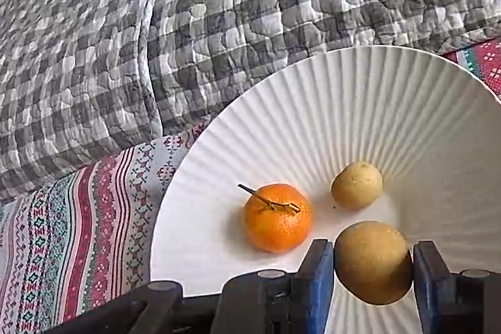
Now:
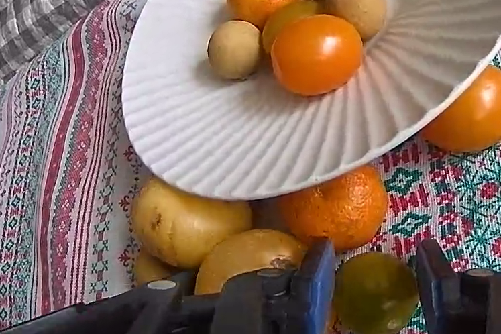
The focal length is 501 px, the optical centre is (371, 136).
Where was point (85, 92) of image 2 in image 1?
[95, 250]
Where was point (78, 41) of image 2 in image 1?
[85, 194]
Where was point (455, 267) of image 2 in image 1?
out of view
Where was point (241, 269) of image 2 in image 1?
out of view
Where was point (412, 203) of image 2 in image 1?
out of view
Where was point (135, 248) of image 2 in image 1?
out of view
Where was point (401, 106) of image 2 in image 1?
out of view
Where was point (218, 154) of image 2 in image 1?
out of view
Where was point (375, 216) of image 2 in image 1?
out of view
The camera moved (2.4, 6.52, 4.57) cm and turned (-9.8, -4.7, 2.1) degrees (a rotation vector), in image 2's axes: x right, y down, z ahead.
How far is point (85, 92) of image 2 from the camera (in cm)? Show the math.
In image 1: (95, 250)
Lens distortion: too large to triangulate
Depth: about 31.5 cm
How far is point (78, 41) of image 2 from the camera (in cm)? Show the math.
In image 1: (85, 194)
Lens distortion: too large to triangulate
Depth: about 33.3 cm
